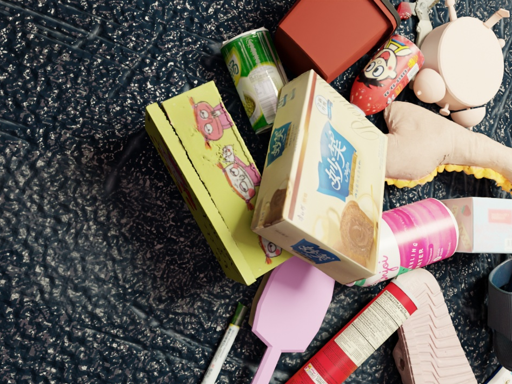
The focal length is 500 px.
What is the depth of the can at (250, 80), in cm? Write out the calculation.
Edge pixels: (234, 36), (271, 127)
Physical size ≈ 12.6 cm
Size in pixels = √((271 − 234)² + (127 − 36)²) = 98 px
Distance = focal length × physical size ÷ size in pixels = 500 × 12.6 ÷ 98 = 64.3 cm
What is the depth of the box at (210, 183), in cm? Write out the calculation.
Edge pixels: (175, 97), (265, 273)
Physical size ≈ 23.5 cm
Size in pixels = √((265 − 175)² + (273 − 97)²) = 198 px
Distance = focal length × physical size ÷ size in pixels = 500 × 23.5 ÷ 198 = 59.3 cm
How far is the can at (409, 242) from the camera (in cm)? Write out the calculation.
Edge pixels: (346, 285), (457, 245)
Physical size ≈ 16.1 cm
Size in pixels = √((457 − 346)² + (285 − 245)²) = 118 px
Distance = focal length × physical size ÷ size in pixels = 500 × 16.1 ÷ 118 = 68.2 cm
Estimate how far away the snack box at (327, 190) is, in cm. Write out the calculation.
Edge pixels: (309, 70), (346, 283)
Physical size ≈ 25.5 cm
Size in pixels = √((346 − 309)² + (283 − 70)²) = 216 px
Distance = focal length × physical size ÷ size in pixels = 500 × 25.5 ÷ 216 = 59.0 cm
